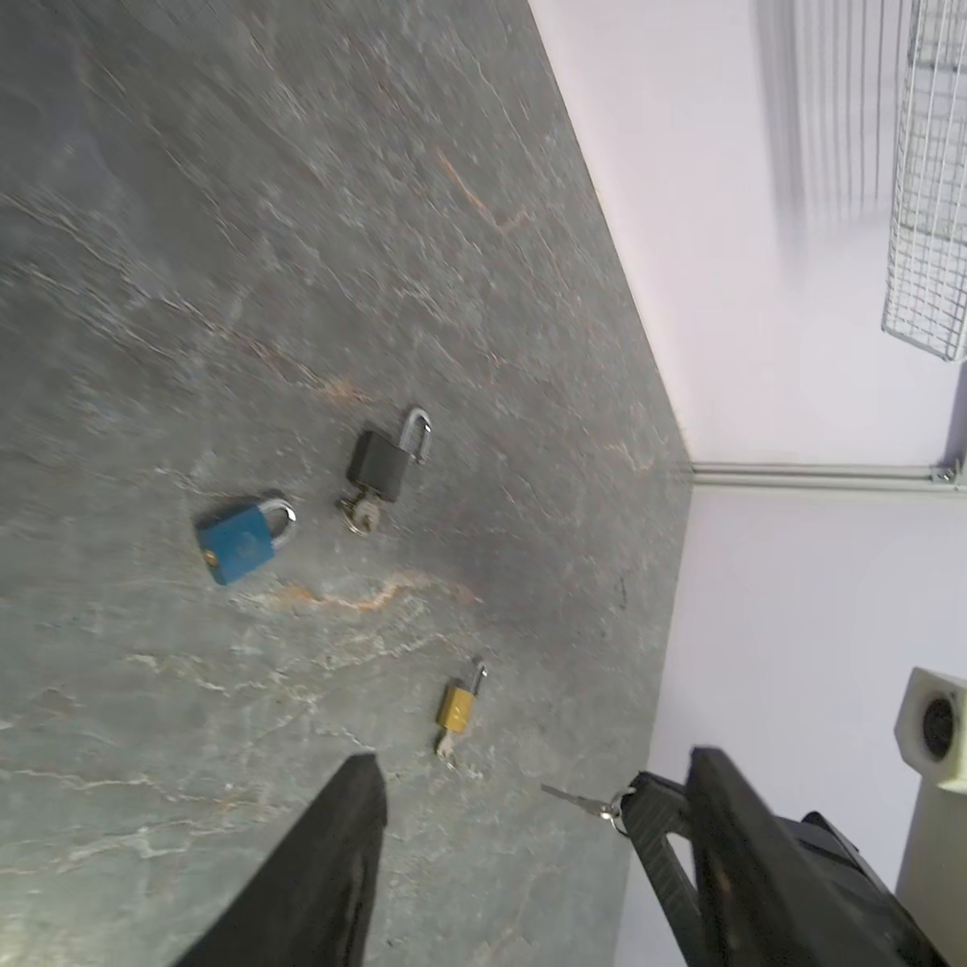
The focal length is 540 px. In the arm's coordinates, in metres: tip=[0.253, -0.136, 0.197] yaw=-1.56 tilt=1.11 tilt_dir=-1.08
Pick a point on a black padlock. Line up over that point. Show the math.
Black padlock: pixel (379, 466)
Where the gripper would land: (40, 629)
Gap right in the picture ≈ 0.144 m
Gap up in the picture ≈ 0.048 m
Picture right, in the arm's axes = (cos(yaw), sin(yaw)) = (cos(-1.56), sin(-1.56)) = (0.011, -1.000)
Picture up, in the arm's axes = (-sin(yaw), cos(yaw)) = (1.000, 0.011)
Move = gap right · picture right + gap up · picture up = 0.144 · (0.011, -1.000) + 0.048 · (1.000, 0.011) = (0.050, -0.143) m
Target = tip + move = (0.253, -0.136) + (0.050, -0.143) = (0.303, -0.279) m
Distance to move = √(0.050² + (-0.143)²) = 0.151 m
Lined up to begin with (within 0.02 m)? 0.151 ≥ 0.02, so no
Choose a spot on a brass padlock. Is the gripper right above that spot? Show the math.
Brass padlock: pixel (458, 706)
Where the gripper would land: (40, 629)
Gap right in the picture ≈ 0.215 m
Gap up in the picture ≈ -0.105 m
Picture right, in the arm's axes = (cos(yaw), sin(yaw)) = (cos(-1.56), sin(-1.56)) = (0.011, -1.000)
Picture up, in the arm's axes = (-sin(yaw), cos(yaw)) = (1.000, 0.011)
Move = gap right · picture right + gap up · picture up = 0.215 · (0.011, -1.000) + (-0.105) · (1.000, 0.011) = (-0.103, -0.216) m
Target = tip + move = (0.253, -0.136) + (-0.103, -0.216) = (0.150, -0.352) m
Distance to move = √((-0.103)² + (-0.216)²) = 0.239 m
Lined up (within 0.02 m)? 0.239 ≥ 0.02, so no
